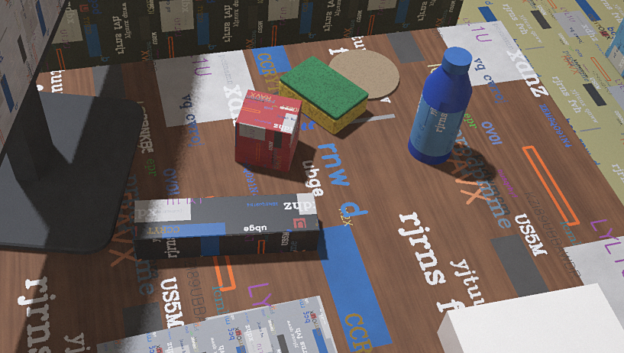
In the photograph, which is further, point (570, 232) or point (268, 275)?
point (570, 232)

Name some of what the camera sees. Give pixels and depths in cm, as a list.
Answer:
- sponge (324, 94): 88.0 cm
- bottle (441, 108): 79.4 cm
- box (267, 131): 79.1 cm

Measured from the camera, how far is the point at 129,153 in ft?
2.699

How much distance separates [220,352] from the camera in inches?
25.89

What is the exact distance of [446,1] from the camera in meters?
1.169

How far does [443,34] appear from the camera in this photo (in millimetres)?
1022

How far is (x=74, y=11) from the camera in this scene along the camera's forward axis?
3.278 ft

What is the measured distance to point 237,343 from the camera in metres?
0.665

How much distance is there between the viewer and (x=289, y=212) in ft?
2.472

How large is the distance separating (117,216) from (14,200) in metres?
0.109

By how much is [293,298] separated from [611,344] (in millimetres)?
303

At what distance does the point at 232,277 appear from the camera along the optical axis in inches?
29.24

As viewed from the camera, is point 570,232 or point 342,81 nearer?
point 570,232

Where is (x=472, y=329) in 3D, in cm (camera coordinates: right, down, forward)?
(14.8, 14.2, 67.8)

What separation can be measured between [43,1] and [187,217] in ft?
0.843

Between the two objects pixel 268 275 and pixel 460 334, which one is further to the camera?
pixel 268 275

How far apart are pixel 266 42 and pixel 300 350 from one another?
598mm

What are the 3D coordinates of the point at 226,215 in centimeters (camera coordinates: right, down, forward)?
(-8.7, 3.9, 74.5)
